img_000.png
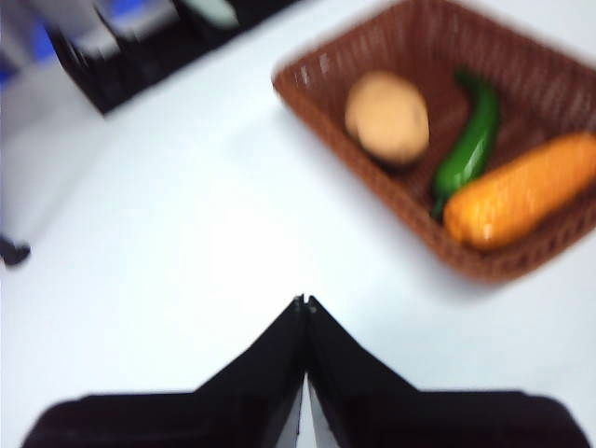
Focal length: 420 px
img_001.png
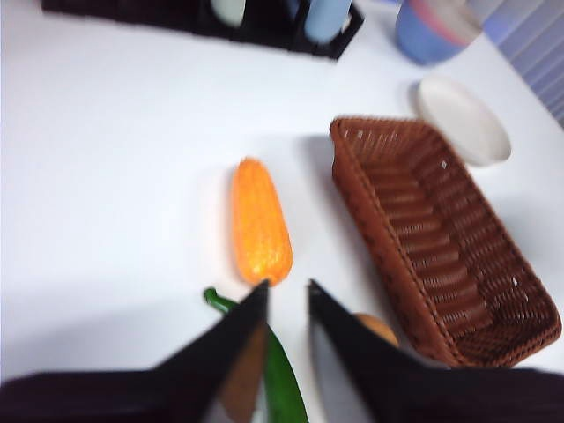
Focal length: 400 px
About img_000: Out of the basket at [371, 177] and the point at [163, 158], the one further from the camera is the point at [163, 158].
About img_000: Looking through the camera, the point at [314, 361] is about 100 mm away.
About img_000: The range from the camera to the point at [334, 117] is 422 mm.
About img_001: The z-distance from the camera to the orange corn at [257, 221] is 342 mm.
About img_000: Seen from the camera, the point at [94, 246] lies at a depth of 427 mm.
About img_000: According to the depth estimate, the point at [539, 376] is 274 mm from the camera.
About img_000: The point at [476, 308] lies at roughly 303 mm from the camera.
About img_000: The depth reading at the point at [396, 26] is 423 mm.
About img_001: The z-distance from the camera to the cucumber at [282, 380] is 292 mm.
